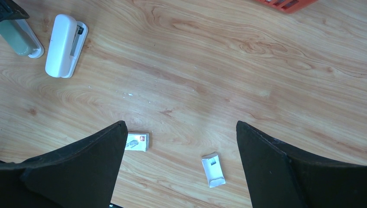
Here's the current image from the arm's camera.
the white stapler at 64,45 ahead of fingertips along the gripper's axis ... 182 millimeters
the small box at 137,141 distance from viewpoint ... 327 millimeters
